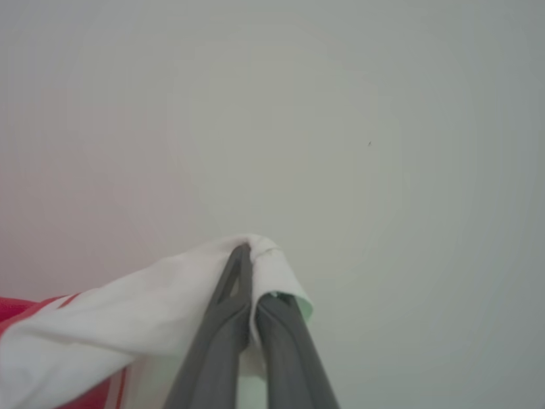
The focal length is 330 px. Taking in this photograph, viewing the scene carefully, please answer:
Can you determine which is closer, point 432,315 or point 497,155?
point 432,315

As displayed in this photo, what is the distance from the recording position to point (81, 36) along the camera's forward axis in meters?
0.200

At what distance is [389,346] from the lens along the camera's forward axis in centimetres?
23.6

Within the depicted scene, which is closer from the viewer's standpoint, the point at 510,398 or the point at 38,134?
the point at 38,134

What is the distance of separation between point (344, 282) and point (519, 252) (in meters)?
0.123

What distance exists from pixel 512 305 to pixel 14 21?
38.9 cm

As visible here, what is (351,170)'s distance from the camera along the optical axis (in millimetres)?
219

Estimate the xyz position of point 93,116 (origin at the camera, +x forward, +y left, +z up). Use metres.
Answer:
(0.203, 0.117, 0.058)

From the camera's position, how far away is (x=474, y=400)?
24.5 centimetres

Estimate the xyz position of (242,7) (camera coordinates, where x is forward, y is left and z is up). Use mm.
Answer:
(266, 25, 165)

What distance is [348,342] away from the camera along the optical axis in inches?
9.18

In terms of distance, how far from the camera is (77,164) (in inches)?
8.12

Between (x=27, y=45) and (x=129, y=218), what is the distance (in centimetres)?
13.1

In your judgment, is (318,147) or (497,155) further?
(497,155)

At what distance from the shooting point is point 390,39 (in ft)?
0.908

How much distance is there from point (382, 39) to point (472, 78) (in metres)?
0.082

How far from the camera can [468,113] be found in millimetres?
278

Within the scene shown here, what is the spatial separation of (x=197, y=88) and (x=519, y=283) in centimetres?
26.0

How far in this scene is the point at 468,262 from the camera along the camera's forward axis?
0.232 metres

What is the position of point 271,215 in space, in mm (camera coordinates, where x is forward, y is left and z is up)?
(219, 1, -7)

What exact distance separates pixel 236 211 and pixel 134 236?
0.071 metres
